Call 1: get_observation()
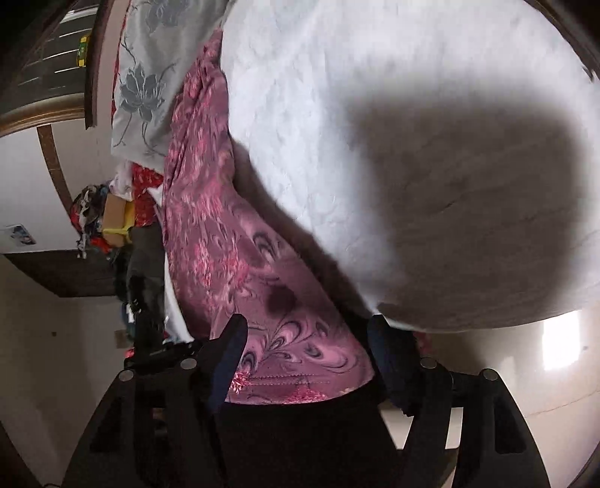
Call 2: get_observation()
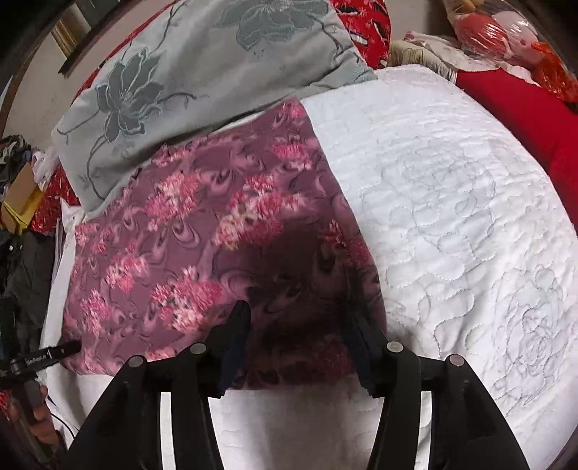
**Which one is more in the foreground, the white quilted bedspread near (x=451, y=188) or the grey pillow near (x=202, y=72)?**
white quilted bedspread

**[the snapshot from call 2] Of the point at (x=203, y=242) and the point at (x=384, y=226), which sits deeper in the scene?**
point at (x=203, y=242)

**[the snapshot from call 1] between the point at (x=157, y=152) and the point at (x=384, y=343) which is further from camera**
point at (x=157, y=152)

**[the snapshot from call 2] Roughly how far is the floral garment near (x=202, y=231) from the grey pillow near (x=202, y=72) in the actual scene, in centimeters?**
24.5

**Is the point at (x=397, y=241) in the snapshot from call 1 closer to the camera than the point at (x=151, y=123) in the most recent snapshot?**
Yes

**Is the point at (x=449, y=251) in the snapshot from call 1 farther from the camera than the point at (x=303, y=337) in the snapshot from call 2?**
No

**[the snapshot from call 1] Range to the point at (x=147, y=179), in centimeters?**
78.9

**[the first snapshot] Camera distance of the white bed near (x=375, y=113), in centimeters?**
6.5

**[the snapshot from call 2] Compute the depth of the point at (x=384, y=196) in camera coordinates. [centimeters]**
15.1

